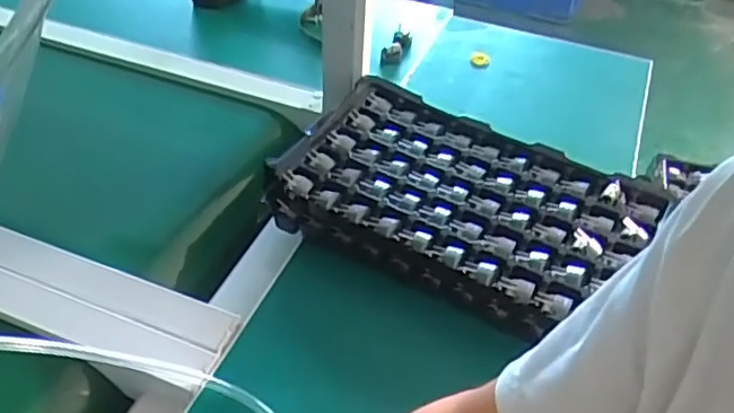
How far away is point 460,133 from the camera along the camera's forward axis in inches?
27.21

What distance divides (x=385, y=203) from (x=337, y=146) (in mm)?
95

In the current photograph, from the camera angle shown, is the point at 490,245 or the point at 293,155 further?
the point at 293,155

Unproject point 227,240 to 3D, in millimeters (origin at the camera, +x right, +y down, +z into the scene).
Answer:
(-151, 37, 708)

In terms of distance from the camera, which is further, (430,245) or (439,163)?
(439,163)

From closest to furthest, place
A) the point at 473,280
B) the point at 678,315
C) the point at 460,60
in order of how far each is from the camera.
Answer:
the point at 678,315 → the point at 473,280 → the point at 460,60

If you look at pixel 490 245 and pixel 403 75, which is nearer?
pixel 490 245

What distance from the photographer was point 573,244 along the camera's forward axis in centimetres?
57.8

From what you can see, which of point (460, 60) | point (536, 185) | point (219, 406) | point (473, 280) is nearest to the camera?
point (219, 406)

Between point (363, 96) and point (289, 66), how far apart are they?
0.201 m

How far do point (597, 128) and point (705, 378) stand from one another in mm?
939

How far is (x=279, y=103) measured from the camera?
0.815 m

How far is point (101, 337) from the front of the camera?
0.561 meters

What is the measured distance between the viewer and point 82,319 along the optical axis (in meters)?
0.570

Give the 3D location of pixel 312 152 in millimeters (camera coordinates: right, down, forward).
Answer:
(-56, -55, 664)

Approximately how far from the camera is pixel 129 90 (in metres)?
0.903

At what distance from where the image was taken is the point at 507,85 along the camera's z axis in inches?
37.12

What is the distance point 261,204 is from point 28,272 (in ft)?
0.730

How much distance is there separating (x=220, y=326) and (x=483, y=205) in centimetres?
26.4

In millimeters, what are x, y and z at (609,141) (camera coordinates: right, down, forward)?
(441, -118, 1187)

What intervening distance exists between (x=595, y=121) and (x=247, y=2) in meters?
0.618

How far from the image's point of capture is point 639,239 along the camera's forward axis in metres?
0.587

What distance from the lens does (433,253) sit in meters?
0.580
